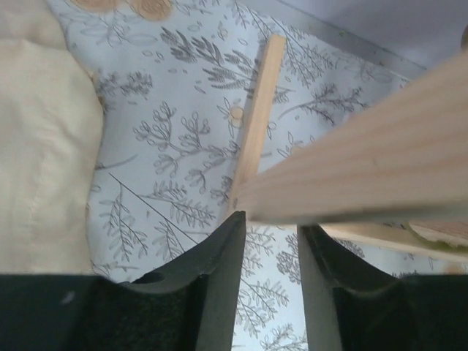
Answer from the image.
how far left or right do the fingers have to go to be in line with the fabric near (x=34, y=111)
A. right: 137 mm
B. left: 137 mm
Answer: B
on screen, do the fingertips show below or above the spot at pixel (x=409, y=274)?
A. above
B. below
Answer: A
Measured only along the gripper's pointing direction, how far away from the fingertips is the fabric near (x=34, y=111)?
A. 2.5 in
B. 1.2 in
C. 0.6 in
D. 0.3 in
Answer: A
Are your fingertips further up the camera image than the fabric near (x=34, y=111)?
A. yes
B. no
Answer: B
